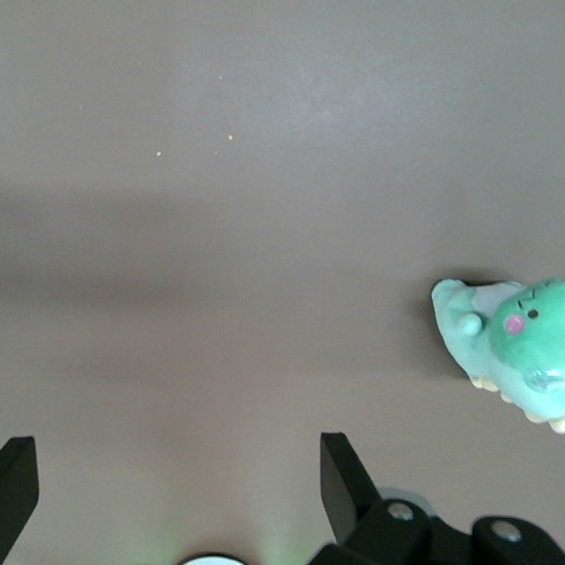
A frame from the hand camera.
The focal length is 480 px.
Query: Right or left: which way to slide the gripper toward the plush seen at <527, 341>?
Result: right
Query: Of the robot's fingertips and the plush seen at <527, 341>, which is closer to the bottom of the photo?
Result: the robot's fingertips
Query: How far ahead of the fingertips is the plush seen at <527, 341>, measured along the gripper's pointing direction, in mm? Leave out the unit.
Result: 239
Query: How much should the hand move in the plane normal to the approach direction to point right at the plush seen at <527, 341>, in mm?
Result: right 283 / down 31
